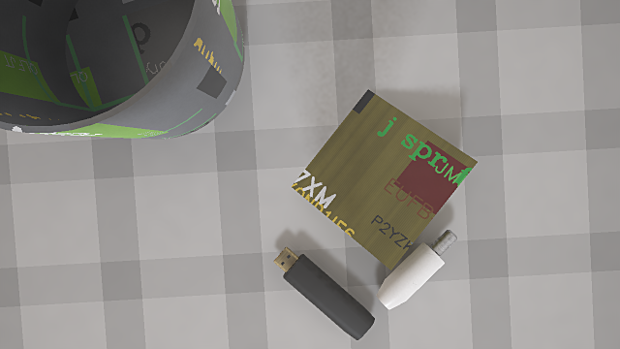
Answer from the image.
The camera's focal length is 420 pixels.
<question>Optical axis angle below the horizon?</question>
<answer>88 deg</answer>
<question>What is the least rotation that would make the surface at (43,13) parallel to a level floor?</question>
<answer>88 deg</answer>
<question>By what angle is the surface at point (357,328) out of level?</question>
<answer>4 deg</answer>
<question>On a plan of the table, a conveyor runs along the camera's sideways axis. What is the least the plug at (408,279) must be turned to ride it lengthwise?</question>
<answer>45 deg</answer>
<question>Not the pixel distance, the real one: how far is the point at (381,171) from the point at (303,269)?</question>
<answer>50 mm</answer>
